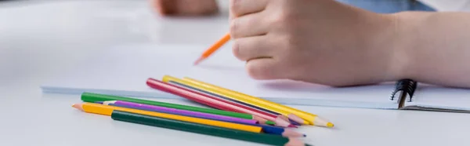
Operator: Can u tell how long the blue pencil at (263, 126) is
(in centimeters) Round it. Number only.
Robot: 16
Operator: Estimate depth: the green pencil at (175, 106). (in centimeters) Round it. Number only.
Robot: 70
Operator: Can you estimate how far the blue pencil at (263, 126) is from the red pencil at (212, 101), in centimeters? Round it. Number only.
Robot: 9
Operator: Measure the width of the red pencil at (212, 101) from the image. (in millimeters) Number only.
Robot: 7
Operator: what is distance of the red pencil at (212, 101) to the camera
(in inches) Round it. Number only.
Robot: 28
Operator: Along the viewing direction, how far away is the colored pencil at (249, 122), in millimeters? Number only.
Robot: 657
